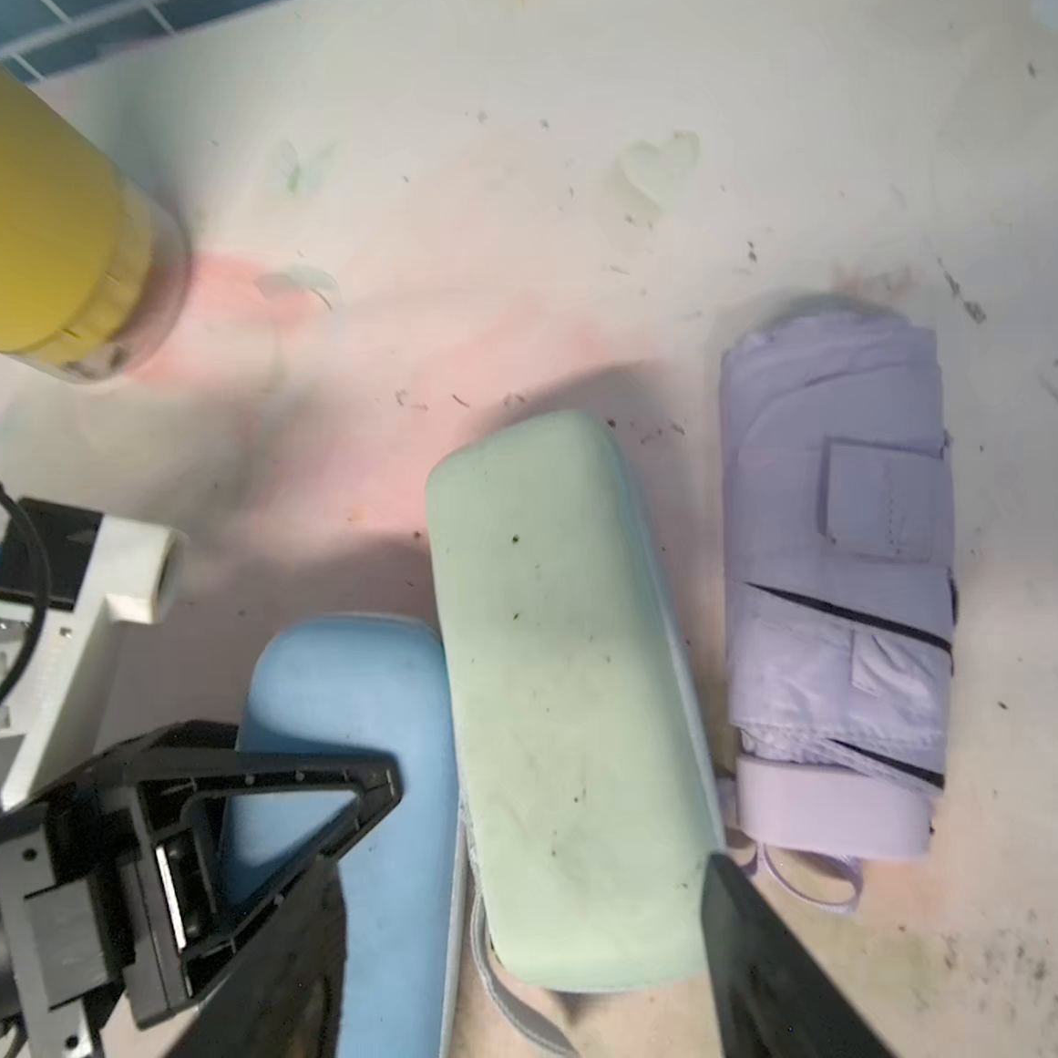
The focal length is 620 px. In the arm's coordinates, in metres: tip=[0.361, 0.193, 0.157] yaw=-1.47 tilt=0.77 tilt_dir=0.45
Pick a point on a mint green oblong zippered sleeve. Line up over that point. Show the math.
Mint green oblong zippered sleeve: pixel (559, 704)
Spot straight below the gripper: (613, 795)
Gap right in the picture ≈ -0.016 m
Gap up in the picture ≈ 0.025 m
Picture right, in the arm's axes = (cos(yaw), sin(yaw)) = (cos(-1.47), sin(-1.47)) = (0.101, -0.995)
Picture up, in the arm's axes = (-sin(yaw), cos(yaw)) = (0.995, 0.101)
Move = gap right * picture right + gap up * picture up = -0.016 * (0.101, -0.995) + 0.025 * (0.995, 0.101) = (0.023, 0.018) m
New position = tip + move = (0.361, 0.193) + (0.023, 0.018) = (0.384, 0.211) m
Length of the move = sqrt(0.023^2 + 0.018^2) = 0.029 m
Lined up before moving (within 0.02 m)? 0.029 >= 0.02, so no
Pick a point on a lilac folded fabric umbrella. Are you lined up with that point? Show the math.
Lilac folded fabric umbrella: pixel (842, 590)
Spot straight below the gripper: (613, 795)
Gap right in the picture ≈ 0.070 m
Gap up in the picture ≈ 0.056 m
Picture right, in the arm's axes = (cos(yaw), sin(yaw)) = (cos(-1.47), sin(-1.47)) = (0.101, -0.995)
Picture up, in the arm's axes = (-sin(yaw), cos(yaw)) = (0.995, 0.101)
Move = gap right * picture right + gap up * picture up = 0.070 * (0.101, -0.995) + 0.056 * (0.995, 0.101) = (0.063, -0.064) m
New position = tip + move = (0.361, 0.193) + (0.063, -0.064) = (0.424, 0.129) m
Length of the move = sqrt(0.063^2 + (-0.064)^2) = 0.090 m
Lined up (within 0.02 m)? 0.090 >= 0.02, so no
